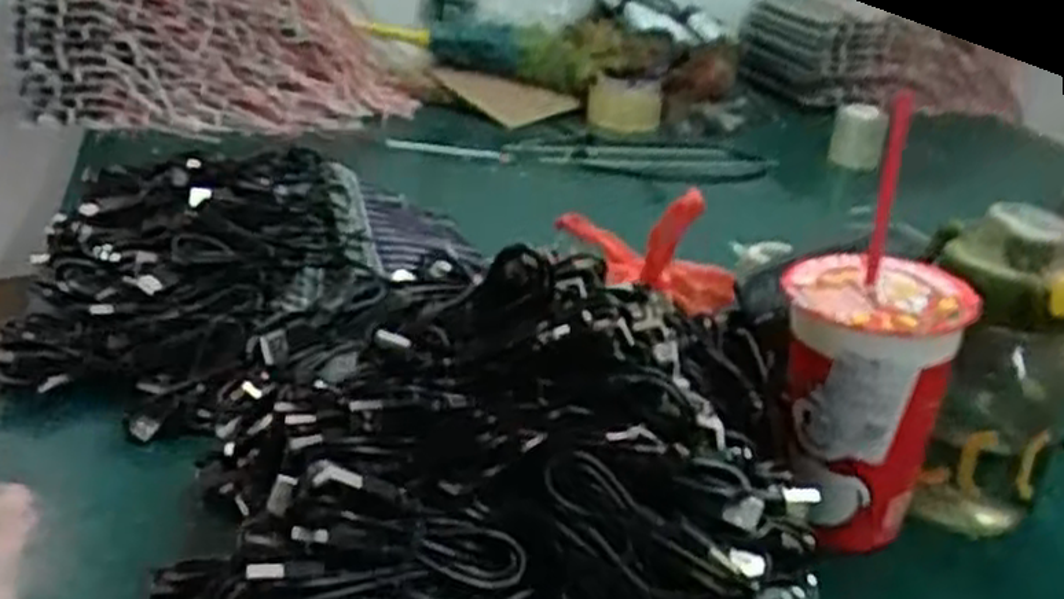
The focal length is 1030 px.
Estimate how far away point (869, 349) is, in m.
0.480
